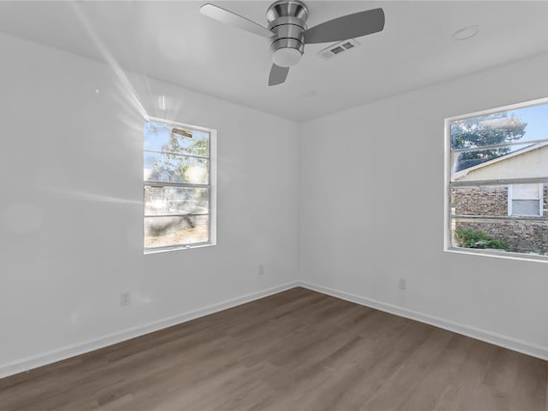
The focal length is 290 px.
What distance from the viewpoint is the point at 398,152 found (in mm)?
3595

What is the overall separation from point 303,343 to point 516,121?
300 cm

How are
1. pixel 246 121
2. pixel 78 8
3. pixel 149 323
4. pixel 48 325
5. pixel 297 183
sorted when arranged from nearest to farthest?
pixel 78 8, pixel 48 325, pixel 149 323, pixel 246 121, pixel 297 183

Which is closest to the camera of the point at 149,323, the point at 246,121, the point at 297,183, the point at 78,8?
the point at 78,8

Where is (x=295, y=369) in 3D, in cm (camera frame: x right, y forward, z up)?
(18, 241, -135)

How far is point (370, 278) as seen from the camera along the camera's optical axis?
3.87m

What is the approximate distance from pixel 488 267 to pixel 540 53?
2.00m

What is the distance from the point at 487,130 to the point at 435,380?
2460mm

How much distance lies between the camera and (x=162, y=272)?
319 centimetres

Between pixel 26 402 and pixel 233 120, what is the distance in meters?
3.34

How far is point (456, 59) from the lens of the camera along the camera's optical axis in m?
2.72

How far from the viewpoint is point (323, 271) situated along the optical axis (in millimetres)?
4420

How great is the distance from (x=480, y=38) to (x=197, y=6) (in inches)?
87.6

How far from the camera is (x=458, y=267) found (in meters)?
3.13

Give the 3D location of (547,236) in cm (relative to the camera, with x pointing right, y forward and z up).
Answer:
(248, 270, -28)

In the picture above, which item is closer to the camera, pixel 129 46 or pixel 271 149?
pixel 129 46

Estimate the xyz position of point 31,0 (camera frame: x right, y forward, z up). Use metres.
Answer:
(-1.63, 1.94, 1.37)

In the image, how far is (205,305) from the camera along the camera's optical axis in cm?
357

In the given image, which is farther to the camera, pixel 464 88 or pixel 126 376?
pixel 464 88

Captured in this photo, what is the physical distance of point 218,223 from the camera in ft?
12.2

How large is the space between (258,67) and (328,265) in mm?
2862

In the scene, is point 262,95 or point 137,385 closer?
point 137,385

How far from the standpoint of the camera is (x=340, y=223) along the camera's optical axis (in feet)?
13.8
